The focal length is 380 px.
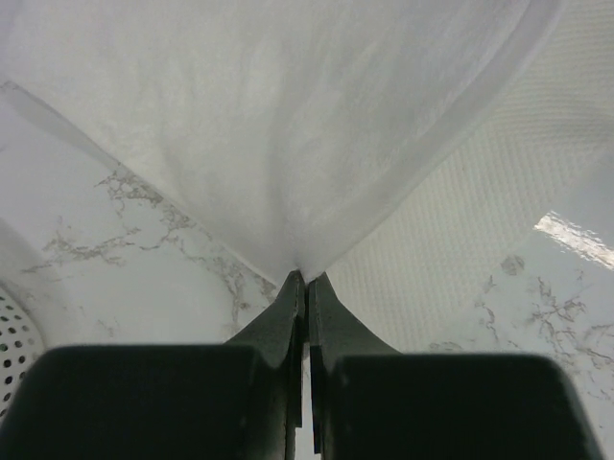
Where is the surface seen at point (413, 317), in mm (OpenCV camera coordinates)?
(64, 55, 241)

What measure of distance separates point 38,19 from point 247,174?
251 mm

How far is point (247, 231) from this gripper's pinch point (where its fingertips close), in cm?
10.6

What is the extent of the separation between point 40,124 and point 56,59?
0.183 ft

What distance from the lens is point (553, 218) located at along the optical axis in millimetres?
225

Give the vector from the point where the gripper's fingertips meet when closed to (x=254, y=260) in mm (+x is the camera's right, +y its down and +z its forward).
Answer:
(-38, 1, 107)

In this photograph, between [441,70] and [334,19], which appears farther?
[334,19]

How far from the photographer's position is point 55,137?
1.023 feet

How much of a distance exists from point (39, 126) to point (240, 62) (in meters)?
0.192

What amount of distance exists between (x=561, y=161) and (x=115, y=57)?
13.02 inches

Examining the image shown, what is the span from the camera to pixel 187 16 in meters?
0.278

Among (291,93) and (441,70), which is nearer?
(441,70)

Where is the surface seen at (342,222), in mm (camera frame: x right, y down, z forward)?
(18, -5, 230)

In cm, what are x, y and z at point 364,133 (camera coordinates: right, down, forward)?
(3.2, -6.0, 23.2)

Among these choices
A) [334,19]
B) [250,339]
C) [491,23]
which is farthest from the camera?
[334,19]

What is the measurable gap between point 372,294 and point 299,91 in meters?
0.141

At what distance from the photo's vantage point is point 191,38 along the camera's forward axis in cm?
27.4

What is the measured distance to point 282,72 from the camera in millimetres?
250

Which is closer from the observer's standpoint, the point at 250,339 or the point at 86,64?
the point at 250,339

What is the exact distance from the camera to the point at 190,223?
0.917ft

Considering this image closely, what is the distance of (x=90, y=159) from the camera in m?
0.302

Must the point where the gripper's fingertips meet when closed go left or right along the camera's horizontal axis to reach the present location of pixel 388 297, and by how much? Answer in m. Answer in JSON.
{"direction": "right", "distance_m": 0.051}

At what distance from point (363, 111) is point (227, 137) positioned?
0.305ft

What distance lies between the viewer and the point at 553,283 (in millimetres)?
223

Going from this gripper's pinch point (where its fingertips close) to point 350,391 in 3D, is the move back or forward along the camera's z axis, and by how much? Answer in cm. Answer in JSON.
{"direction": "back", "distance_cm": 11.6}

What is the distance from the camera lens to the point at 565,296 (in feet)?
0.727

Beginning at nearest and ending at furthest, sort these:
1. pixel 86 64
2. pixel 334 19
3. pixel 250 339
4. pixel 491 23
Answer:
1. pixel 250 339
2. pixel 491 23
3. pixel 334 19
4. pixel 86 64
